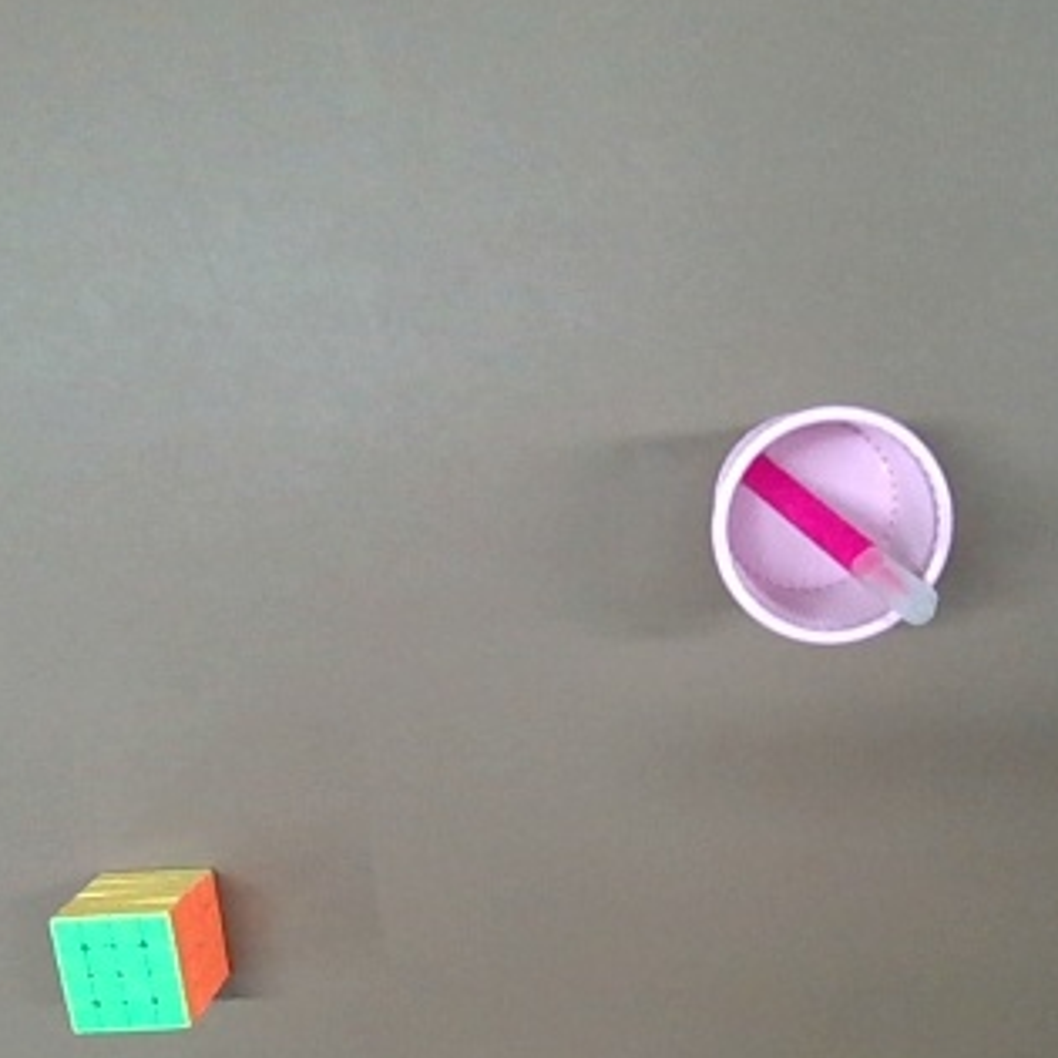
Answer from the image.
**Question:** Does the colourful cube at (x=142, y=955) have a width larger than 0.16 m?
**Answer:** Nope.

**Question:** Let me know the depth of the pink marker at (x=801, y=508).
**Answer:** 0.539 m.

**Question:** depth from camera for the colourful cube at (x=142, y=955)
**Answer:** 0.611 m.

